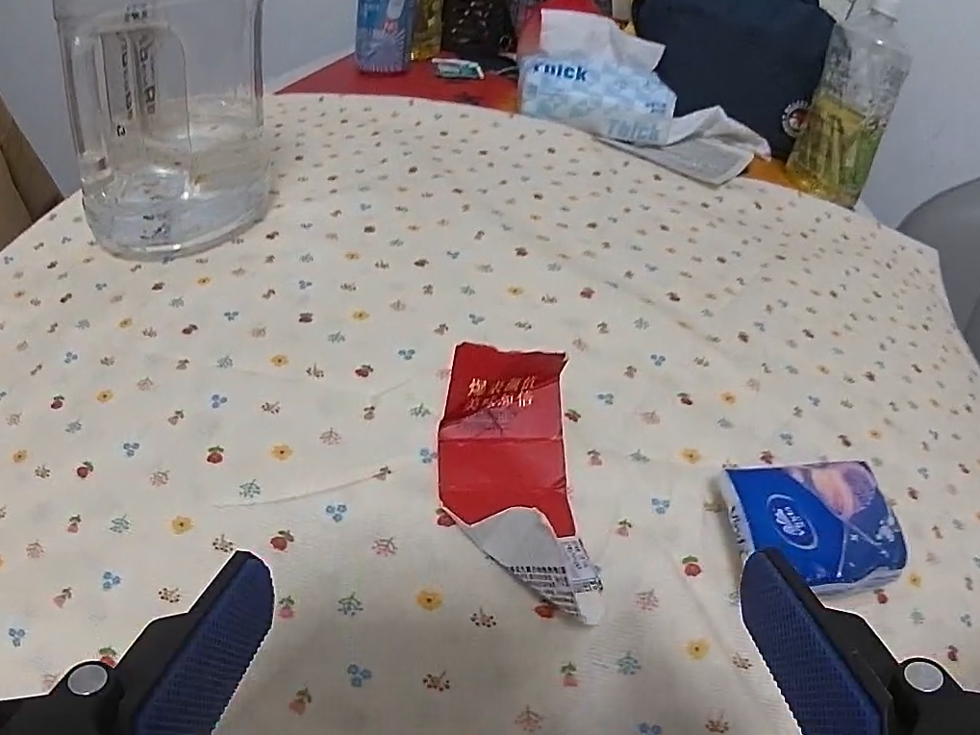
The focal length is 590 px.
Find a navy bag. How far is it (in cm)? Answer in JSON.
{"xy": [736, 35], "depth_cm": 50.0}
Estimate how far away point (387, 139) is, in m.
0.432
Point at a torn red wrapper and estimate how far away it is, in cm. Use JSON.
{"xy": [508, 452], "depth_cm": 21.4}
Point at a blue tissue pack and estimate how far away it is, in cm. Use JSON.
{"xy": [818, 522], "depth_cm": 19.6}
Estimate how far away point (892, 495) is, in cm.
23.5
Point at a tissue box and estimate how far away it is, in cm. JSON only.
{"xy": [594, 90], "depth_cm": 46.9}
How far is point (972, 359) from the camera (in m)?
0.352
